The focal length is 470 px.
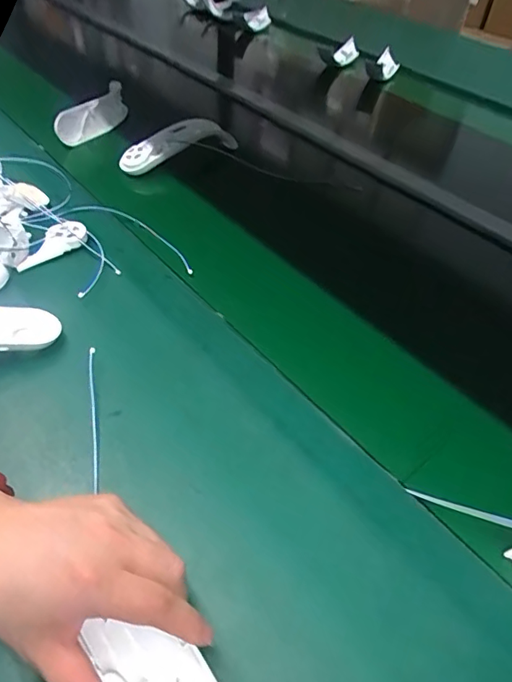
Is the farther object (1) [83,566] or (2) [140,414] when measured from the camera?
(2) [140,414]

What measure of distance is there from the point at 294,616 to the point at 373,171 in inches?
26.31

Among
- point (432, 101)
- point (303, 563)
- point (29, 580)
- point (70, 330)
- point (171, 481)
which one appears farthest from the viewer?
point (432, 101)

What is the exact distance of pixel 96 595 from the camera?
0.817 ft

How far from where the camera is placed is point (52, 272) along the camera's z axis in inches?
22.23

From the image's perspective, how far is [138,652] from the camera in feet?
0.93

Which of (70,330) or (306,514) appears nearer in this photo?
(306,514)

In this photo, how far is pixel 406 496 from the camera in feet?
1.26

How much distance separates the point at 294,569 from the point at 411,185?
607mm

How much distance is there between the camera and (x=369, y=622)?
1.086 ft

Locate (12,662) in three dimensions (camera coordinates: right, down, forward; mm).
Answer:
(-156, 207, 303)

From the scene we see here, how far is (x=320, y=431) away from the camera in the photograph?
16.45 inches

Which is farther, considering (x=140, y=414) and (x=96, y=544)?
(x=140, y=414)

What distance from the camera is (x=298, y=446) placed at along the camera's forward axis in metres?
0.41

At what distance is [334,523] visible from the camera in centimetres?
37.3

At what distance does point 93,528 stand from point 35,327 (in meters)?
0.27

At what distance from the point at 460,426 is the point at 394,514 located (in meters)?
0.15

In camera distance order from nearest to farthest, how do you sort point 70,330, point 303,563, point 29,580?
point 29,580 < point 303,563 < point 70,330

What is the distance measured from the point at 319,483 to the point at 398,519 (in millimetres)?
67

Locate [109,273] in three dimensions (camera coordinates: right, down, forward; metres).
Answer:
(-0.173, -0.080, 0.558)

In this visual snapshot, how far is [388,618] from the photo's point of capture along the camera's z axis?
1.092 ft

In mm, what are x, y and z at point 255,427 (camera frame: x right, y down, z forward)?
(-1, 79, 429)

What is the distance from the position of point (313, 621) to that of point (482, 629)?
0.389 feet
